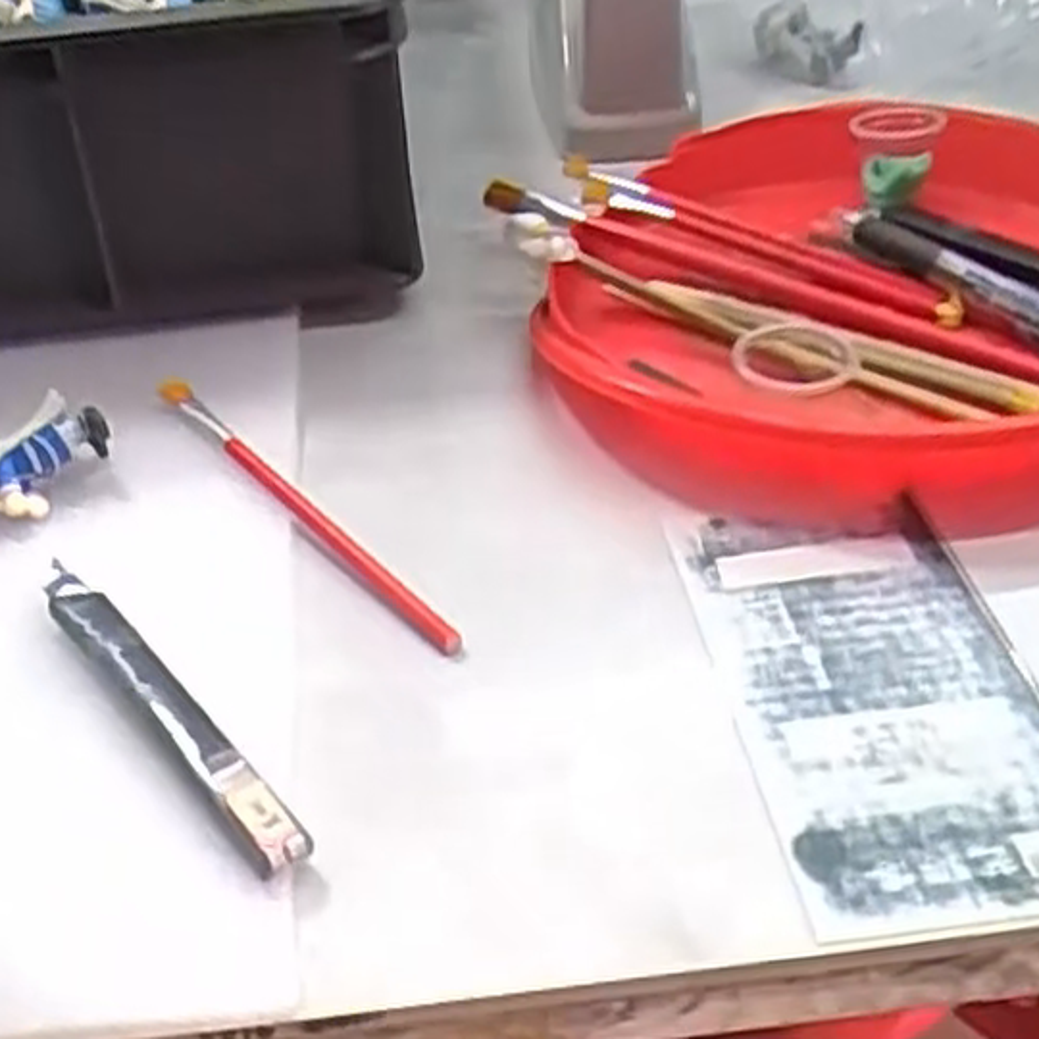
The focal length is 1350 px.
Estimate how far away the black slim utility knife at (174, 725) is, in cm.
36.1
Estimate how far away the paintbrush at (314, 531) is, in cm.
42.7
